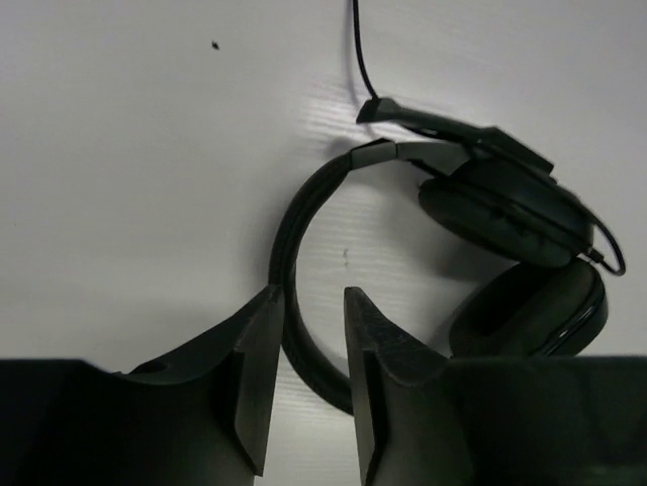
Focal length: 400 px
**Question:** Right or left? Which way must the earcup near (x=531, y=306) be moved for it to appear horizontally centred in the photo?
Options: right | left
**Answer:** left

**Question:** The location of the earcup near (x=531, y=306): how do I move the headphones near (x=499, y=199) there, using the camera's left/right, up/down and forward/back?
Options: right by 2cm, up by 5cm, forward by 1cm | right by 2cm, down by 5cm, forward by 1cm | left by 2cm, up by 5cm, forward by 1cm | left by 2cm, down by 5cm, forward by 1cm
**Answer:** right by 2cm, down by 5cm, forward by 1cm

